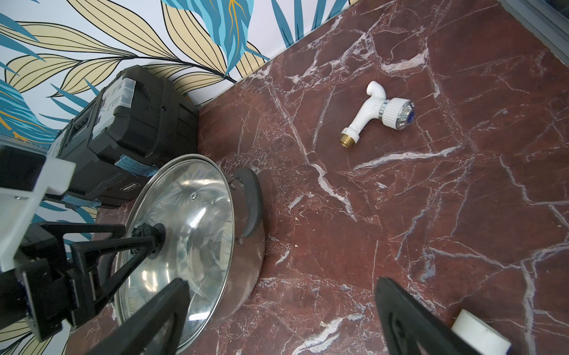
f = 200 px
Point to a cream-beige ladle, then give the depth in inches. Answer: No cream-beige ladle in view, so I can't say.
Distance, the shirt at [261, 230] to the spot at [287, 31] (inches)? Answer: I can't tell, because I don't see any shirt.
